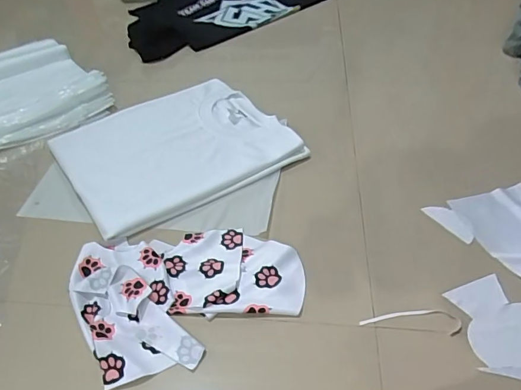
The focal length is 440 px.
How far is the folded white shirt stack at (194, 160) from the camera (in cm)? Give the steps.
Endpoints: (88, 215), (293, 129)
True size: about 38.7 cm
Size in the image = sqrt((293 - 88)^2 + (215 - 129)^2) = 222 px
Distance = focal length * true size / size in the image = 440 * 38.7 / 222 = 76.7 cm
